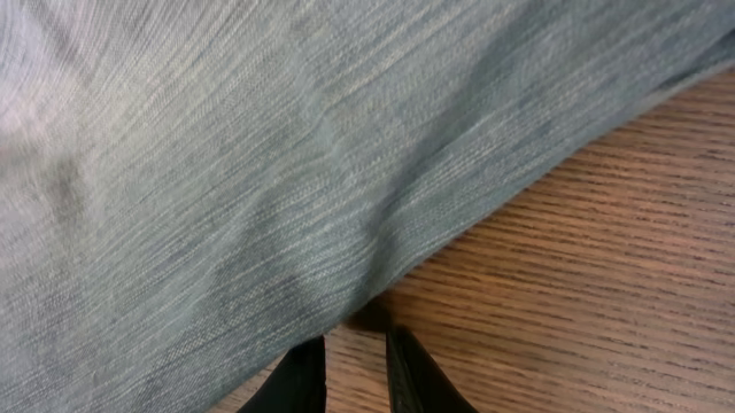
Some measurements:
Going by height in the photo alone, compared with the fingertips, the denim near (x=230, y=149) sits higher.
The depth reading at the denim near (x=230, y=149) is 0.109 meters.
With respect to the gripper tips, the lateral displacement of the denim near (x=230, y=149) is 0.039 meters left.
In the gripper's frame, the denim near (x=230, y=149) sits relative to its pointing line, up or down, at 0.041 meters up.
